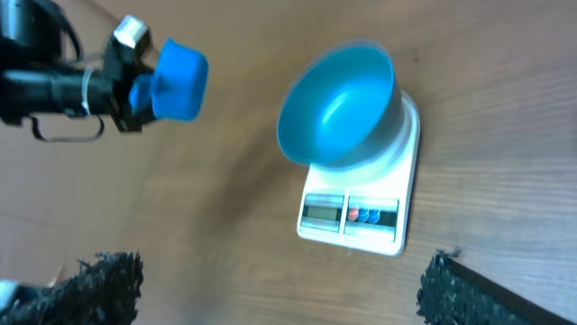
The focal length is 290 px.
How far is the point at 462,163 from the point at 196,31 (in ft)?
2.464

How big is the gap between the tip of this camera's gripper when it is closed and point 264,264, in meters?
0.374

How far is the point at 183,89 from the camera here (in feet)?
1.033

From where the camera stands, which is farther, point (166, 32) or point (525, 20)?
point (166, 32)

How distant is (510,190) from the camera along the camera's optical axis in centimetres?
27.9

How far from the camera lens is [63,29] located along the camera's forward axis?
341 millimetres

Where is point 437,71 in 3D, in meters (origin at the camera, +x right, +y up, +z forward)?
(0.204, 0.120, 0.392)

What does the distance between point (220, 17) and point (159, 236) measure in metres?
0.566

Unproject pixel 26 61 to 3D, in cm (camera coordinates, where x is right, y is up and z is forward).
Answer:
(-28.5, 10.9, 31.8)

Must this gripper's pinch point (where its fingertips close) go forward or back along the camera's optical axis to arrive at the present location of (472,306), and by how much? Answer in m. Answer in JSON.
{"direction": "back", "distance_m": 0.022}

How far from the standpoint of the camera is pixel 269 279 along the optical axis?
16.88 inches

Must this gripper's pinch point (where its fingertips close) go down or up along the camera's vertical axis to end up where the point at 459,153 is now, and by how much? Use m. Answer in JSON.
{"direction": "up", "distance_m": 0.044}

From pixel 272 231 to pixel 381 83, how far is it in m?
0.271

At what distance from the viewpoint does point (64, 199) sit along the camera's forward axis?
31.82 inches

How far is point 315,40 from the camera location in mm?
634

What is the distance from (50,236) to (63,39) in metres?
0.684

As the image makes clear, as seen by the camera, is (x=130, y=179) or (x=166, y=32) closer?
(x=166, y=32)

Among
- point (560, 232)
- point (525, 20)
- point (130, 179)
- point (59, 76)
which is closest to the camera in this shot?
point (560, 232)

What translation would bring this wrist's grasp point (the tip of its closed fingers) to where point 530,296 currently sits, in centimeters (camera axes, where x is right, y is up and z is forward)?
(20.1, -7.7, 14.4)

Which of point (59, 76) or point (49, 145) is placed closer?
point (59, 76)

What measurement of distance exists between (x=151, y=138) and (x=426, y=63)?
0.853m

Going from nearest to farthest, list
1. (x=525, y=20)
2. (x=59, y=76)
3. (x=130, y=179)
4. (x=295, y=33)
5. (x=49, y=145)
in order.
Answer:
(x=59, y=76) → (x=525, y=20) → (x=295, y=33) → (x=49, y=145) → (x=130, y=179)

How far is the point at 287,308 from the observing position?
0.387 metres

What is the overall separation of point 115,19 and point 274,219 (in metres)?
0.798

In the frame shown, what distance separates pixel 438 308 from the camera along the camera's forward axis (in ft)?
0.290

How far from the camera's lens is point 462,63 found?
37.3 centimetres

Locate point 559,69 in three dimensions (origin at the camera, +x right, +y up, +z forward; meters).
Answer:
(0.280, 0.094, 0.297)
